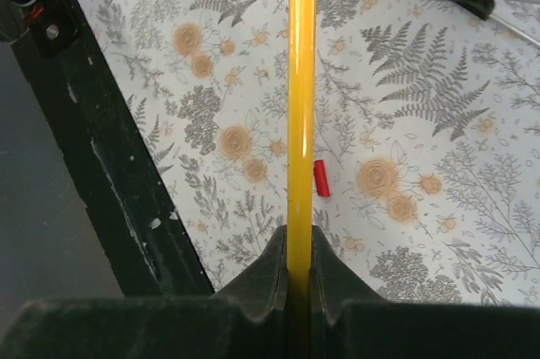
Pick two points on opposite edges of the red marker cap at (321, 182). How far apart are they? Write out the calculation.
True span ≈ 4.1 cm
Endpoints: (317, 160), (324, 196)
Span in pixels = √((324 - 317)² + (196 - 160)²) = 37 px
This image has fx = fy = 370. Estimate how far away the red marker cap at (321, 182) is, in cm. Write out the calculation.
Distance from the camera = focal length × true span / span in pixels = 370 × 4.1 / 37 = 41.0 cm
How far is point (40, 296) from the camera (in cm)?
52.0
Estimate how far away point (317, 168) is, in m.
0.413
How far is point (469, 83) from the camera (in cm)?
38.1
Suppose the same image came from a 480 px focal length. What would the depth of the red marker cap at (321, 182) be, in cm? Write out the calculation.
Distance from the camera = focal length × true span / span in pixels = 480 × 4.1 / 37 = 53.2 cm
